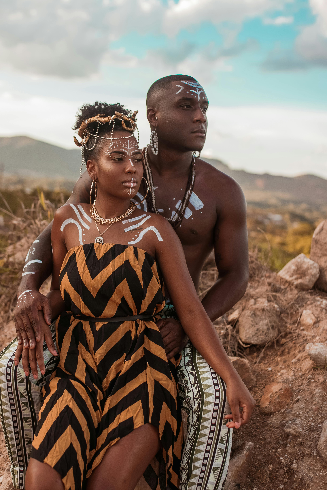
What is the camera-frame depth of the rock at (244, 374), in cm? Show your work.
Edge pixels: (230, 356), (249, 388)
Real span across the view ≈ 25.3 cm
Span in the image = sqrt((249 - 230)^2 + (388 - 356)^2) = 37 px
Focal length ≈ 400 px
Distance from the camera = focal length * real span / span in the image = 400 * 25.3 / 37 = 273.5 cm
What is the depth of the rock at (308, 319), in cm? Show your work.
Edge pixels: (303, 310), (316, 322)
Real span across the view ≈ 13.8 cm
Span in the image = sqrt((316 - 303)^2 + (322 - 310)^2) = 18 px
Distance from the camera = focal length * real span / span in the image = 400 * 13.8 / 18 = 306.7 cm
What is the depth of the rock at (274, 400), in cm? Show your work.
Edge pixels: (260, 398), (290, 398)
Real span across the view ≈ 18.4 cm
Span in the image = 290 - 260 = 30 px
Distance from the camera = focal length * real span / span in the image = 400 * 18.4 / 30 = 245.3 cm
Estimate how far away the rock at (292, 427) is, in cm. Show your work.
Edge pixels: (284, 428), (301, 428)
Real span across the view ≈ 9.7 cm
Span in the image = 301 - 284 = 17 px
Distance from the camera = focal length * real span / span in the image = 400 * 9.7 / 17 = 228.2 cm
